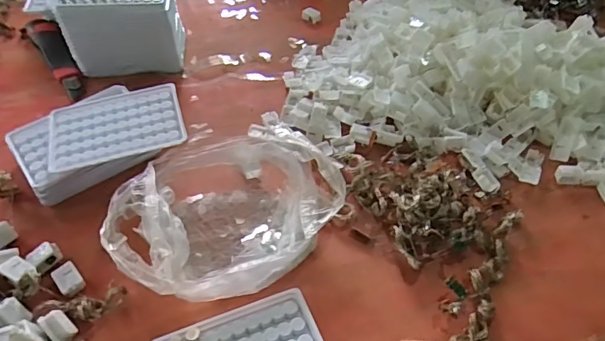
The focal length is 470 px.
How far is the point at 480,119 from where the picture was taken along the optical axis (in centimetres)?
57.3

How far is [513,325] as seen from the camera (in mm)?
413

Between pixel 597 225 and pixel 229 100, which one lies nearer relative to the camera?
pixel 597 225

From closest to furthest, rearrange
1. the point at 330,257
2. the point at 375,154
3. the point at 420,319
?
1. the point at 420,319
2. the point at 330,257
3. the point at 375,154

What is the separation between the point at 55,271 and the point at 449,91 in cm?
46.5

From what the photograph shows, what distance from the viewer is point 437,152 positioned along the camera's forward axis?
0.545 meters

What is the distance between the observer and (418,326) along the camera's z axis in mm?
406

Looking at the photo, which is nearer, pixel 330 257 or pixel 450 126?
pixel 330 257

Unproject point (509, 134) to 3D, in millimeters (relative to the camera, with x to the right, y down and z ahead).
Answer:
(243, -42, 556)

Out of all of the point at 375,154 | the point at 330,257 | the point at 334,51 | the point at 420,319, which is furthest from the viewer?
the point at 334,51

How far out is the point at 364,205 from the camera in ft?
1.608

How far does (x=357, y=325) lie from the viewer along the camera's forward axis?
405 mm

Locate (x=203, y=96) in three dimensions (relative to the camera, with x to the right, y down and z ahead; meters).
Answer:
(-0.125, -0.093, 0.598)

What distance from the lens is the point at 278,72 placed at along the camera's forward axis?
623 millimetres

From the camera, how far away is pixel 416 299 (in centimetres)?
42.6

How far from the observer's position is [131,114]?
49.4 cm

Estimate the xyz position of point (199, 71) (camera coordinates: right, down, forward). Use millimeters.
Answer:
(-137, -133, 633)

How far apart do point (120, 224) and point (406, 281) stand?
0.266m

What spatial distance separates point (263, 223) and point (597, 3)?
656mm

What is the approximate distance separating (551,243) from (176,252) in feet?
1.191

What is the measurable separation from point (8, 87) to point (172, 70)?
0.207m

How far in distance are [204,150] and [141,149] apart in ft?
0.199

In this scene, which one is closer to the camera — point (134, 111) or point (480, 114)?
point (134, 111)
